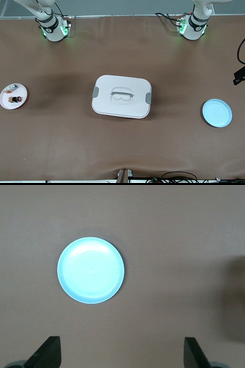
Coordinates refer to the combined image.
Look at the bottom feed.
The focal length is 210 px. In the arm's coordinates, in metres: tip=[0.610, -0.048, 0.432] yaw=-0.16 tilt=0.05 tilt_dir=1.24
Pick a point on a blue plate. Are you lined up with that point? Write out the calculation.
Blue plate: pixel (91, 271)
Where the gripper would land: (130, 285)
Error right in the picture ~ -0.111 m
Error up in the picture ~ 0.043 m
Picture right, in the arm's axes = (cos(yaw), sin(yaw)) = (cos(-0.16), sin(-0.16)) = (0.987, -0.159)
Picture up, in the arm's axes = (-sin(yaw), cos(yaw)) = (0.159, 0.987)
Move = error right * picture right + error up * picture up = -0.111 * (0.987, -0.159) + 0.043 * (0.159, 0.987) = (-0.103, 0.060) m
New position = tip + move = (0.610, -0.048) + (-0.103, 0.060) = (0.507, 0.012) m
Length of the move = sqrt((-0.103)**2 + 0.060**2) = 0.119 m
Lined up (within 0.02 m)? 0.119 >= 0.02, so no
